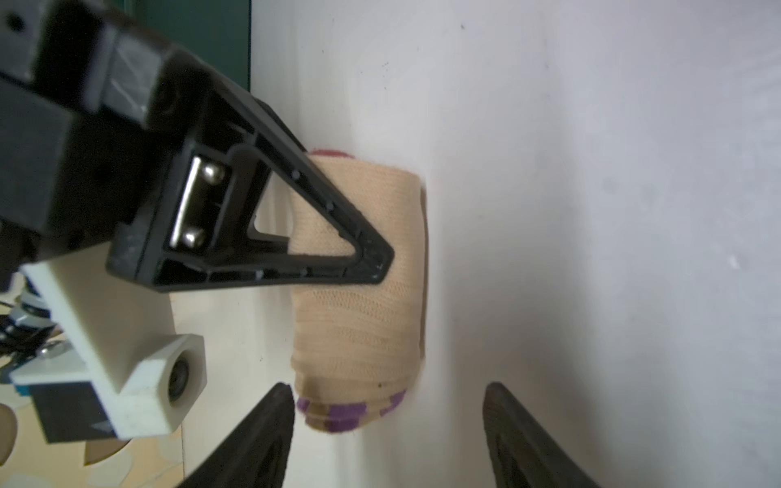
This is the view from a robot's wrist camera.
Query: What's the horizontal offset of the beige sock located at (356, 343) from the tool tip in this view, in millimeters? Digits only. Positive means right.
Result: -13
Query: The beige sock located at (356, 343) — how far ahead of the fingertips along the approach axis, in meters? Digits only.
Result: 0.025
